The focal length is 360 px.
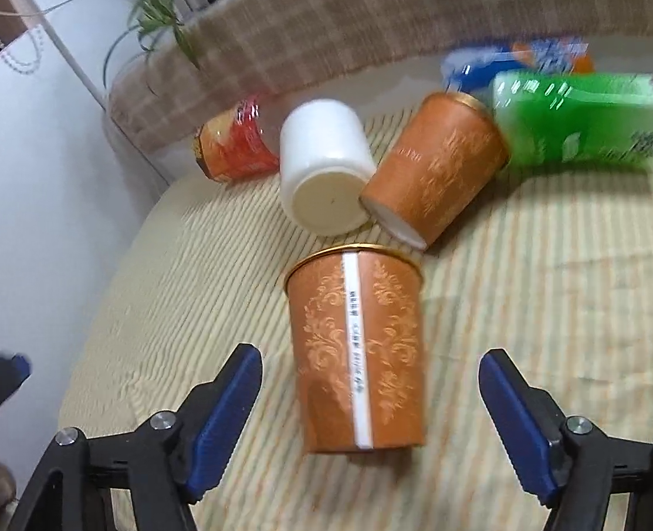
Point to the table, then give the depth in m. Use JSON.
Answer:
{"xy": [628, 315], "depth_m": 0.132}

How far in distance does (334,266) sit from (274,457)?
4.70 inches

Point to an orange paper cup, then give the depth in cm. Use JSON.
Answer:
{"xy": [358, 350], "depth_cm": 13.8}

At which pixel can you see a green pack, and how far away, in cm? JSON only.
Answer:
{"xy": [578, 118], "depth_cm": 16.5}

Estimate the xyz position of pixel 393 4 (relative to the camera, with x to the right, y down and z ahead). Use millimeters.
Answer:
(51, -222, 247)

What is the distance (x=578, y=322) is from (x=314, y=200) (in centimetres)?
17.8

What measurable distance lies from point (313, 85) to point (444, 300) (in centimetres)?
27.1

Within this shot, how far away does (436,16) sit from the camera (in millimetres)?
243

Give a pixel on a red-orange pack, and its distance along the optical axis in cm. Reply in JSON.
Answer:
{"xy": [235, 145], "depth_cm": 35.5}

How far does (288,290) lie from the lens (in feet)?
0.565

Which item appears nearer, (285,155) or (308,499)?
(308,499)

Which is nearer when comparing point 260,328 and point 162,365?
point 260,328

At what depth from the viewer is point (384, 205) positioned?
0.197 m

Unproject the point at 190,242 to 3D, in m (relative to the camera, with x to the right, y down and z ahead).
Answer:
(-0.154, -0.024, 0.388)

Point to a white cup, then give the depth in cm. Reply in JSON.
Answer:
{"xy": [326, 168], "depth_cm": 22.3}

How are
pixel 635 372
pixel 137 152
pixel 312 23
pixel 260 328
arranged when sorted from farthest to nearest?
pixel 137 152
pixel 312 23
pixel 260 328
pixel 635 372

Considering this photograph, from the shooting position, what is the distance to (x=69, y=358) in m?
0.443

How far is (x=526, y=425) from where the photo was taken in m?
0.068

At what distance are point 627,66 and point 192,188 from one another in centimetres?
54.3

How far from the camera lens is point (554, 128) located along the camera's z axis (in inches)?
6.93

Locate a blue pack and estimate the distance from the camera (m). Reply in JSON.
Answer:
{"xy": [517, 60], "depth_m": 0.211}

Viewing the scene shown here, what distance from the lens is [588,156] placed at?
178mm

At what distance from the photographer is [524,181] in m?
0.216
